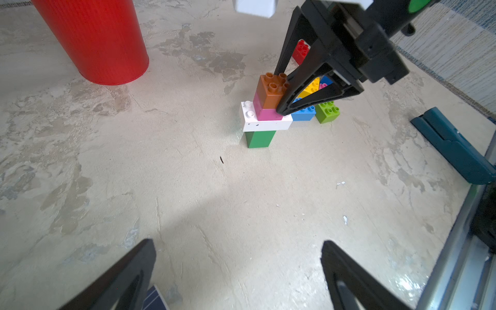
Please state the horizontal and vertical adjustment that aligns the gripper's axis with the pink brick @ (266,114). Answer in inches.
1.2 in to the right / 1.2 in up
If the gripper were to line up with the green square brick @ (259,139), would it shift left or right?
Right
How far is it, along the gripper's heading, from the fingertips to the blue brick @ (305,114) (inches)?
~8.9 in
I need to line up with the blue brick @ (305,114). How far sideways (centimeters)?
10.9 cm to the right
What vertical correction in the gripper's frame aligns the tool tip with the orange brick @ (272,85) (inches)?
2.4 in up
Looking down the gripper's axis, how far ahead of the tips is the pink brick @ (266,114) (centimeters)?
~14.0 cm
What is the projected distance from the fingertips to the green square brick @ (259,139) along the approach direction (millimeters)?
~163 mm
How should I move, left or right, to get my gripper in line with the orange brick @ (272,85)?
Right
